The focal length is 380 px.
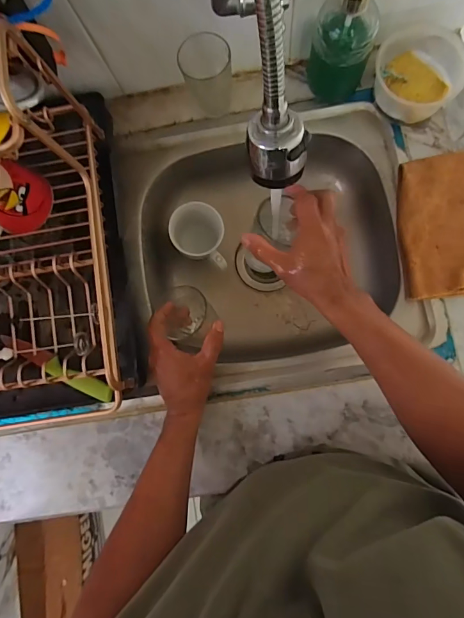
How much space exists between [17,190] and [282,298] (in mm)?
402

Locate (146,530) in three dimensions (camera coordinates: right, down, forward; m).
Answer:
(-0.082, 0.215, 0.383)

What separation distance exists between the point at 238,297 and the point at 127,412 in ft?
0.82

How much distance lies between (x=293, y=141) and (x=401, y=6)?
357mm

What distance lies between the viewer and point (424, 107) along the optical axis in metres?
0.47

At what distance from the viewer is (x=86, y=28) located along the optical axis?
1.403 feet

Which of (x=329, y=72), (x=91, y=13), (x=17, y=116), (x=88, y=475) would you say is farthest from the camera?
(x=88, y=475)

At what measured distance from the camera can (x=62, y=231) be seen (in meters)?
0.53

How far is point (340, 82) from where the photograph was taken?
483 millimetres

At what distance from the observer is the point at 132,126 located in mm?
553

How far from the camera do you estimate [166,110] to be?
1.799 ft

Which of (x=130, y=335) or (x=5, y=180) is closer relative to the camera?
(x=5, y=180)

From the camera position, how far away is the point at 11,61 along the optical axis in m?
0.34

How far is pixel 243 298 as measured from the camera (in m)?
0.64

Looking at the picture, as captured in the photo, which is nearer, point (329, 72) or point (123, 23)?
point (123, 23)

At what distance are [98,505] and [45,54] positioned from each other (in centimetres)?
54.8

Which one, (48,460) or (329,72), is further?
(48,460)

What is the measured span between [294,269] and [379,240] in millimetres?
252

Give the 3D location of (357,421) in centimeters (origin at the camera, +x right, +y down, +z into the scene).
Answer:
(16.3, 14.5, 49.1)

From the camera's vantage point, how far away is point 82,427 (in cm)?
52.4

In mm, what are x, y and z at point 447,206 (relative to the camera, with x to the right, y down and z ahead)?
(286, -136, 482)

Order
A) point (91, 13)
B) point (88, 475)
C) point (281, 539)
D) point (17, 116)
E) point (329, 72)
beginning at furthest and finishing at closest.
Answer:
point (88, 475)
point (329, 72)
point (91, 13)
point (17, 116)
point (281, 539)

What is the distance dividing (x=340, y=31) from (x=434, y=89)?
0.505ft
